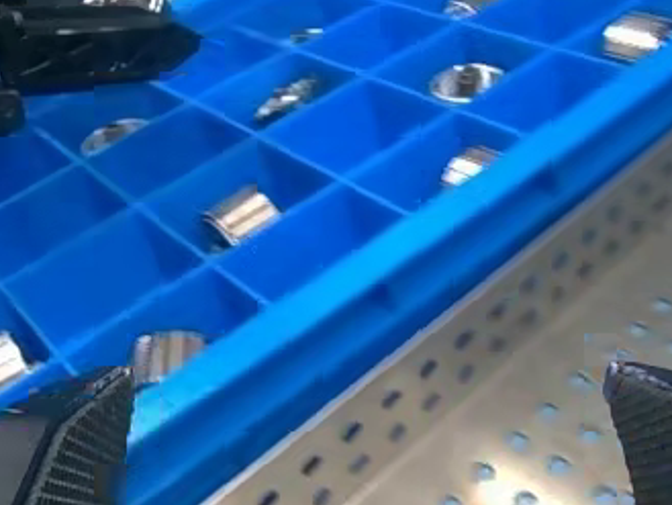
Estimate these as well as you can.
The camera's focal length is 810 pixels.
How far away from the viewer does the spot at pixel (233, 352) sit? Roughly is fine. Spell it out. Two hundred nineteen millimetres
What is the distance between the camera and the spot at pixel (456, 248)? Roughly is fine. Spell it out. Two hundred fifty-nine millimetres
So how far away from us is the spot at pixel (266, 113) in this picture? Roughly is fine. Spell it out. Three hundred seventy-four millimetres
